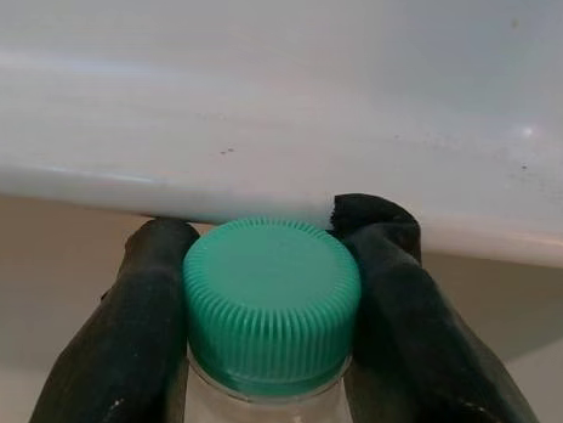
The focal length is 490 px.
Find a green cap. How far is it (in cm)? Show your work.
Location: (272, 285)
Endpoints: (189, 306), (356, 306)
Apparent span = 356 − 189 = 167 px
Real span ≈ 2.5 cm
Depth = focal length × real span ÷ apparent span = 490 × 2.5 ÷ 167 = 7.3 cm
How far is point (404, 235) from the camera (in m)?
0.092
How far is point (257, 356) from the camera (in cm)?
7.2
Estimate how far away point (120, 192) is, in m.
0.091
